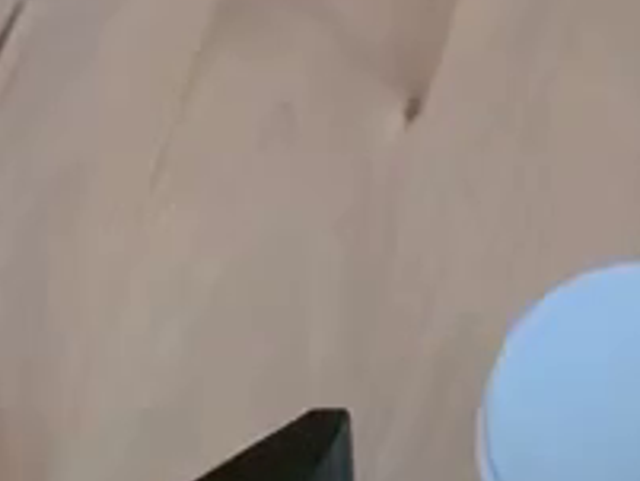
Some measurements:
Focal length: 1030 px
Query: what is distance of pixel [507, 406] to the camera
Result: 11.8 cm.
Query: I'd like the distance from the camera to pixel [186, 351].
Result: 20.2 cm.
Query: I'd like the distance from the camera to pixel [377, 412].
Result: 19.2 cm.
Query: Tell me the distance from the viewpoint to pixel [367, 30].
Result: 21.6 cm.
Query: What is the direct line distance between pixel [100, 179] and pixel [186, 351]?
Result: 4.1 cm.
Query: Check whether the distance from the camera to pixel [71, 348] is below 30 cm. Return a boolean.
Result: True
